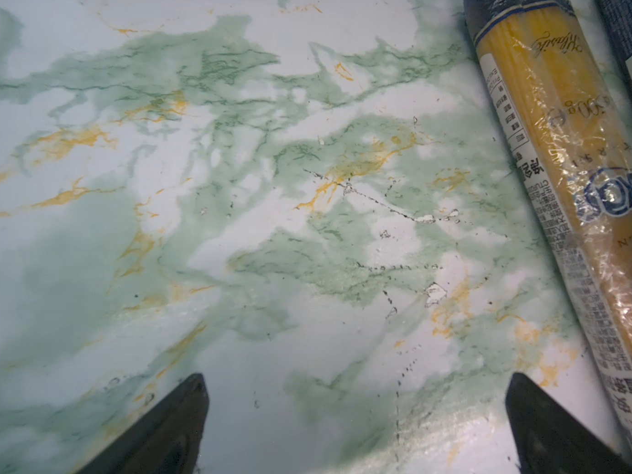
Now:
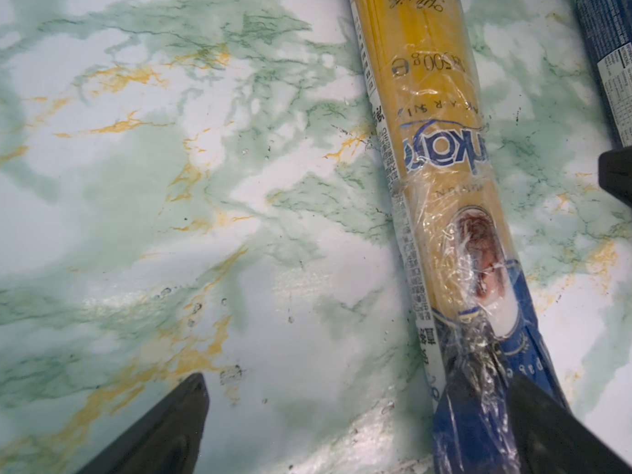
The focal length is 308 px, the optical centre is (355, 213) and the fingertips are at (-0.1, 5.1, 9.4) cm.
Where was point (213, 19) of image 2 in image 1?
[168, 64]
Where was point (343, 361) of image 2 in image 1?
[321, 449]
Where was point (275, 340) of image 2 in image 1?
[240, 429]
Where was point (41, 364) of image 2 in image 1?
out of view
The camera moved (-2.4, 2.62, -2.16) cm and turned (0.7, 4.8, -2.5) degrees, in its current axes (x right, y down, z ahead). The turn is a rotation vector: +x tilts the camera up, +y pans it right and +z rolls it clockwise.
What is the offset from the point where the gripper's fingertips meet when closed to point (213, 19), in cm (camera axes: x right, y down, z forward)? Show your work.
Match in image 1: (168, 64)
Lens distortion: small
With the camera's turn undone = (168, 64) rotated by (-0.7, -4.8, 2.5) degrees = (139, 51)
Shift in x = 139 − 213 = -74 px
Pixels from centre = 139 − 355 = -216 px
Depth = (focal length × move right − pixels from centre × move ahead) / shift = (308 × (-2.4) − (-216) × (-2.16)) / (-74) = (-739.2 − 466.56) / (-74) = -1205.76 / (-74) = 16.3 cm
Right of the camera ≈ -7.7 cm
Down from the camera ≈ -9.6 cm
Offset = (right, down, depth) − fingertips = (-7.7, -9.6, 16.3) − (-0.1, 5.1, 9.4) = (-7.6, -14.7, 6.9) cm
Between the fingers? no
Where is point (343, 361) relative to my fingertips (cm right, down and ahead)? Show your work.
Match in image 1: (321, 449)
Lens distortion: small
With the camera's turn undone = (321, 449) rotated by (-0.7, -4.8, 2.5) degrees = (283, 456)
Shift in y = 456 − 361 = 95 px
Pixels from centre = 456 − 213 = 243 px
Depth = (focal length × move down − pixels from centre × move ahead) / shift = (308 × 2.62 − 243 × (-2.16)) / 95 = (806.96 − (-524.88)) / 95 = 1331.84 / 95 = 14.0 cm
Right of the camera ≈ -0.5 cm
Down from the camera ≈ 6.3 cm
Offset = (right, down, depth) − fingertips = (-0.5, 6.3, 14.0) − (-0.1, 5.1, 9.4) = (-0.4, 1.2, 4.6) cm
Between the fingers? no
